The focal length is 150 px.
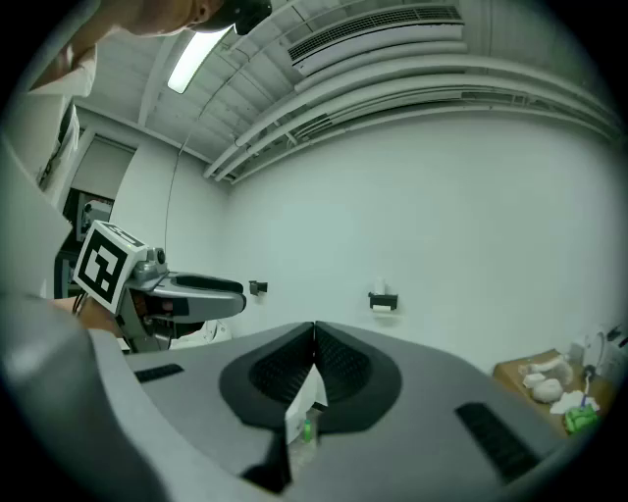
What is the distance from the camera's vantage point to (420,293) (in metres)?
0.729

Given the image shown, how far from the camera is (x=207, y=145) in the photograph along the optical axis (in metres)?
1.450

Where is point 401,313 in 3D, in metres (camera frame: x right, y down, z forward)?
(0.516, 0.381, 0.762)

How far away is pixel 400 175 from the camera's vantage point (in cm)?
88.2

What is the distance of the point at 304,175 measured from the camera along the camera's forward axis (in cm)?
132.6

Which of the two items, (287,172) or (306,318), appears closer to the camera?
(306,318)

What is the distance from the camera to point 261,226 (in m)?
1.517

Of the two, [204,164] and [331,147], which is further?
[204,164]

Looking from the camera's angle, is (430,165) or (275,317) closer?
(430,165)

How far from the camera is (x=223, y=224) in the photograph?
2010 millimetres

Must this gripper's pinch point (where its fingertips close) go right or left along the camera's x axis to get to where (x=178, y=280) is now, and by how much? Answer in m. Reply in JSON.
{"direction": "left", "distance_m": 0.164}

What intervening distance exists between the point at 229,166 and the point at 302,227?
1.352m

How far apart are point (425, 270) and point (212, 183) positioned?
106.12 inches

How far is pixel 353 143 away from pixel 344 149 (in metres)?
0.093

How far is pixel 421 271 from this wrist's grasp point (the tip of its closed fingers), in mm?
900

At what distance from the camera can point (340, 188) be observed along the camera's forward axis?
1.103 metres

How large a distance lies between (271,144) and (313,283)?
181.7 cm

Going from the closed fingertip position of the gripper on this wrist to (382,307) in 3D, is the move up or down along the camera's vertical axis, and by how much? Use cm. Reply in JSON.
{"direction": "down", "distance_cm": 27.3}

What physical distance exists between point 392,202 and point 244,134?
1451 millimetres

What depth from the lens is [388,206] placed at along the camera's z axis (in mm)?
904

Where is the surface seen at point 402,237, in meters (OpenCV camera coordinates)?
(0.542, -0.069, 0.831)

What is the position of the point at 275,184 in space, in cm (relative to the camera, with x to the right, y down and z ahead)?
(-43.1, -70.7, 152.6)

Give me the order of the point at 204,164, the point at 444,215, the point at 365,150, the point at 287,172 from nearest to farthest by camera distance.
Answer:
the point at 444,215
the point at 365,150
the point at 287,172
the point at 204,164

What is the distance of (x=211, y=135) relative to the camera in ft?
4.334

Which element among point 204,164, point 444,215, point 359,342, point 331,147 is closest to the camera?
point 359,342

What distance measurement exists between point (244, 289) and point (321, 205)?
46.82 inches

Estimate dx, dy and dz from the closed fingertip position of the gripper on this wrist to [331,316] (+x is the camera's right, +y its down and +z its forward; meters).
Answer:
(0.124, 0.418, 0.875)
